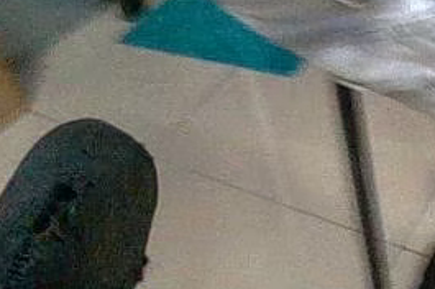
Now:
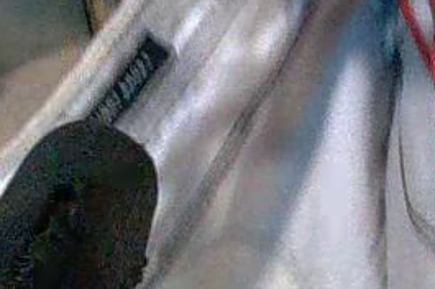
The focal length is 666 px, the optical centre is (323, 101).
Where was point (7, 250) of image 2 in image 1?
on the gripper
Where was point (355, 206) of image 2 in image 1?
out of view
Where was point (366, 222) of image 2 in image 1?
out of view
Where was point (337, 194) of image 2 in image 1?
out of view
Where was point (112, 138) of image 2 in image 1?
on the gripper
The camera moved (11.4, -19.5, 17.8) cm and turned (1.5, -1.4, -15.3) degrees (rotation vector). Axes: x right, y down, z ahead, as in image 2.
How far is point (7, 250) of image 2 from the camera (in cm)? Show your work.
Match in image 1: it moves with the camera, so can't triangulate
Depth by eye ~ 6.6 cm
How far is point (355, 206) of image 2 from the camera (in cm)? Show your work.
Match in image 1: out of view, so can't triangulate
Depth by eye ~ 31.1 cm
